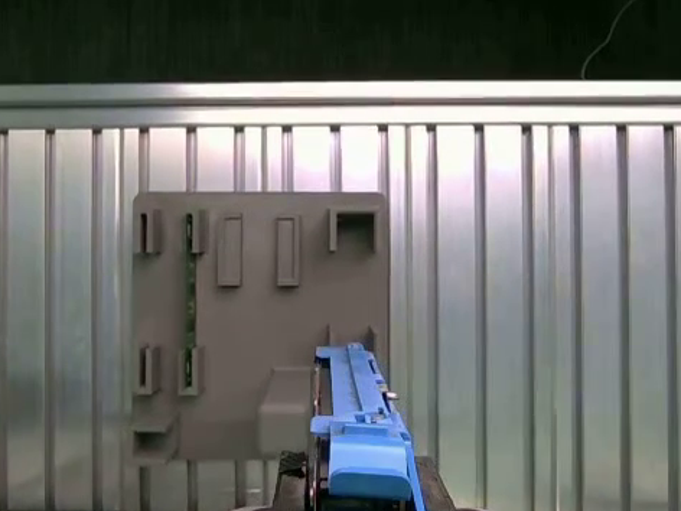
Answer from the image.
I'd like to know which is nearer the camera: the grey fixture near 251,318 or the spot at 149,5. grey fixture near 251,318
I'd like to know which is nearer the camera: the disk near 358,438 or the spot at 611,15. disk near 358,438
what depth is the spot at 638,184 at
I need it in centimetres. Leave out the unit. 47.9
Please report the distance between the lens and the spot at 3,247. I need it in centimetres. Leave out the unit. 46.1
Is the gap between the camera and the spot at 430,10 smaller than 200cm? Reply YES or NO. YES
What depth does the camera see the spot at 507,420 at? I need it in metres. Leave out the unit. 0.480
